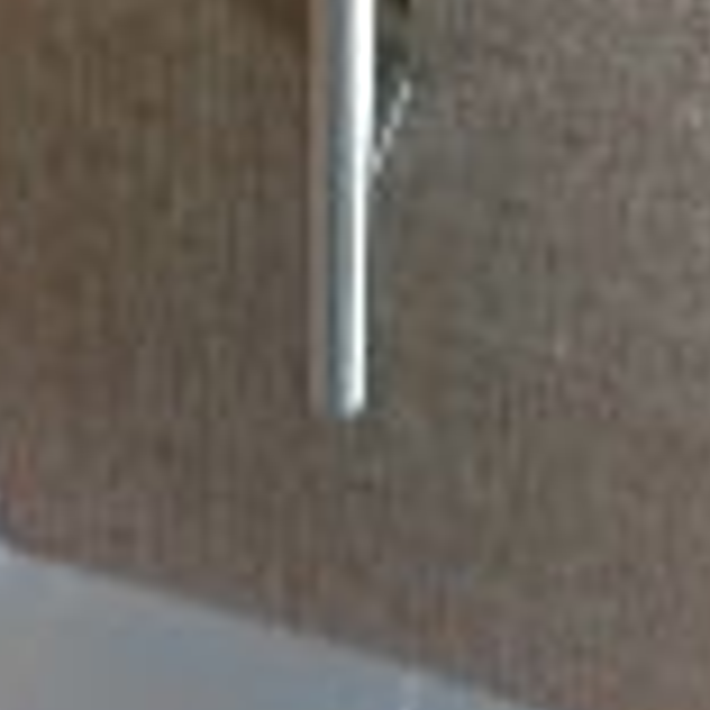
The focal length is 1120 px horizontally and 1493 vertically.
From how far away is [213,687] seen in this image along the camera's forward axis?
0.63m

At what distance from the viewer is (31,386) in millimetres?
253

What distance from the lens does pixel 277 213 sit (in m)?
0.22

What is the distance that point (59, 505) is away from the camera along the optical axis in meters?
0.27

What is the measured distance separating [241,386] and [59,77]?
2.42 inches

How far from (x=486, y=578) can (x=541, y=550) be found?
14 mm

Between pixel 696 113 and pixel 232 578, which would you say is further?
pixel 232 578

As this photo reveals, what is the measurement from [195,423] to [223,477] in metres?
0.01

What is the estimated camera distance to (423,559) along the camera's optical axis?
0.825 feet

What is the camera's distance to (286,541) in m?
0.26

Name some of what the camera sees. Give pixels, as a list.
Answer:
- silver bar handle [341, 59]

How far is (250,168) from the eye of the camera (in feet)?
0.71

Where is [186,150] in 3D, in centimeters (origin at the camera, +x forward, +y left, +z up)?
(21.7, 3.3, 3.0)

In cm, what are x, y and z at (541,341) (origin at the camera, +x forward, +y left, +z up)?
(22.0, -3.6, 0.2)

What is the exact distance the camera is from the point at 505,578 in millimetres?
249

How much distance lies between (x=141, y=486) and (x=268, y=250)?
0.06 meters
